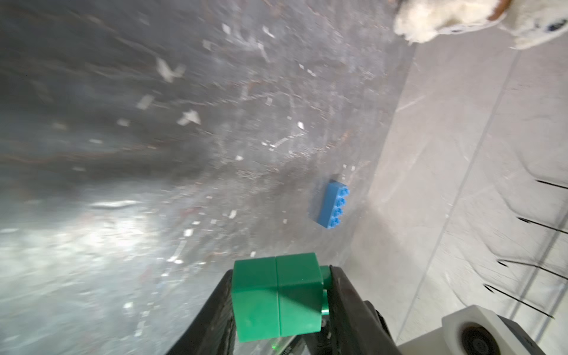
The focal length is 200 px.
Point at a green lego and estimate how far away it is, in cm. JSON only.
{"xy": [273, 294], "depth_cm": 7.5}
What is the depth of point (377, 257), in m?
0.561
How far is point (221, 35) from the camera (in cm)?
11.2
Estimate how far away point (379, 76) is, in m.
0.322
